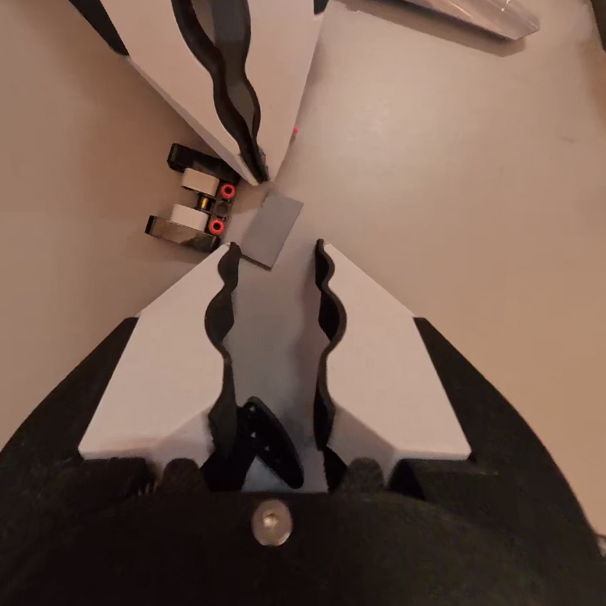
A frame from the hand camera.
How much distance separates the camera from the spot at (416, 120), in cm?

15.3 centimeters, roughly.

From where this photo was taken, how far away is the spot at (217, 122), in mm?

The camera is 116 millimeters from the spot at (217, 122).

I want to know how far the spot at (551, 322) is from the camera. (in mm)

Looks like 157 millimeters.

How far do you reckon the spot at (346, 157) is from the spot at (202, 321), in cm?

It comes to 10.5 centimeters.

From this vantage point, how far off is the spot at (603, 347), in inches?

Its depth is about 6.2 inches.

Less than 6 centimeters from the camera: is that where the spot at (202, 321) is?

no

